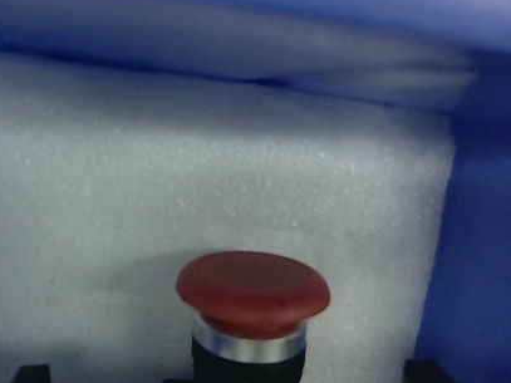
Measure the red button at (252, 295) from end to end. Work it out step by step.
Actual span ≈ 3.7 cm
Edge pixels: (180, 295), (329, 295)
Span in the image = 329 - 180 = 149 px
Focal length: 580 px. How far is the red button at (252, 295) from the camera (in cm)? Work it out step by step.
Distance = focal length × actual span / span in the image = 580 × 3.7 / 149 = 14.4 cm
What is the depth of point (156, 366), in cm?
17.0
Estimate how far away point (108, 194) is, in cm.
16.3
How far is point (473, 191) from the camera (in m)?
0.167
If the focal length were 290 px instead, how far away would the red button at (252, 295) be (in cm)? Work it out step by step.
Distance = focal length × actual span / span in the image = 290 × 3.7 / 149 = 7.2 cm
